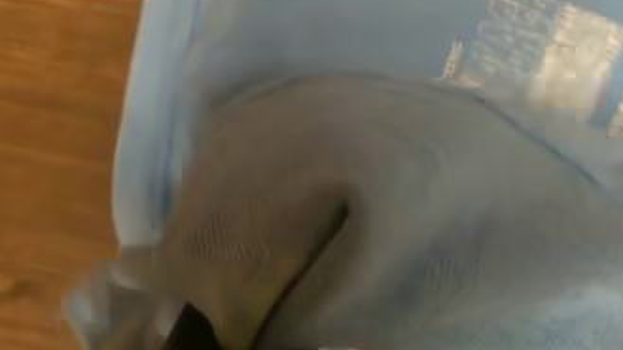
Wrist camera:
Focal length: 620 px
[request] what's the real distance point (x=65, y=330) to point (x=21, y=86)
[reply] I get 11.6 cm.
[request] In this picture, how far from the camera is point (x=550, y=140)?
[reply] I'd estimate 23.3 cm.
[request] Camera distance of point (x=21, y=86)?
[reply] Estimated at 25.1 cm.
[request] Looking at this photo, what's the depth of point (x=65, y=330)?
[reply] 28.4 cm, roughly.
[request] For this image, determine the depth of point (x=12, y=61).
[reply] About 24.9 cm from the camera.
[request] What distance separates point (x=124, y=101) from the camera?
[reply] Point (x=124, y=101) sits about 25.0 cm away.
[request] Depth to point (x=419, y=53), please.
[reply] Point (x=419, y=53) sits about 22.9 cm away.
